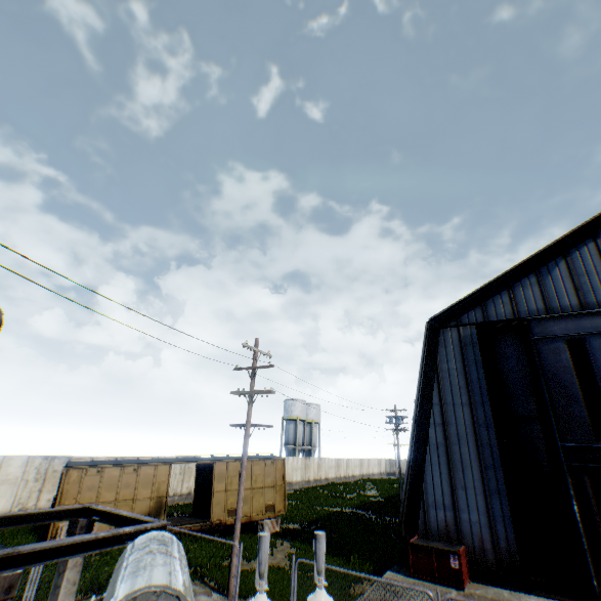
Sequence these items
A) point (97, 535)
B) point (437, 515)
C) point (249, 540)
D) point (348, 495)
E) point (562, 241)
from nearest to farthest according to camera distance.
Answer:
1. point (97, 535)
2. point (437, 515)
3. point (562, 241)
4. point (249, 540)
5. point (348, 495)

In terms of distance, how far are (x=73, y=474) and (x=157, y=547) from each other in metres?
17.2

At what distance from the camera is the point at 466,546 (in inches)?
548

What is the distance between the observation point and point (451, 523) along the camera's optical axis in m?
14.4

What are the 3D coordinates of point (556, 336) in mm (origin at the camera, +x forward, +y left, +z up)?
(14861, -11430, -1599)

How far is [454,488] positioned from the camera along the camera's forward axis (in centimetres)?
1483

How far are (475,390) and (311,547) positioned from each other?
12.2 metres

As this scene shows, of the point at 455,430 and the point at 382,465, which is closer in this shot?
the point at 455,430

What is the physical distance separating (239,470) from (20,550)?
18.8m

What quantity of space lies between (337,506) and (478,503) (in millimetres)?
21035

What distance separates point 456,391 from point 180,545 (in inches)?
600

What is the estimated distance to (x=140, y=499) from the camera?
17.5 metres

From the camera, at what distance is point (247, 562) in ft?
51.4

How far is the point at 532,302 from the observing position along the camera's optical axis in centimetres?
1600

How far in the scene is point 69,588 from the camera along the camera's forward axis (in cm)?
591

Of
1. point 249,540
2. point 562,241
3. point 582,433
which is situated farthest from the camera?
point 249,540

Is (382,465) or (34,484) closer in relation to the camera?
(34,484)

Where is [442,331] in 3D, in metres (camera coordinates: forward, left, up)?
(17.55, -7.55, -1.63)

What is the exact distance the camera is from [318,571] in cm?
405

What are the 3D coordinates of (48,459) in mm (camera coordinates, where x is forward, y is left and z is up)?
(20079, 15506, -9772)

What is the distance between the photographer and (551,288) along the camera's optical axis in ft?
52.0

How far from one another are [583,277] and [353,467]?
179 feet

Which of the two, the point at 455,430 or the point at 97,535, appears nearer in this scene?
the point at 97,535
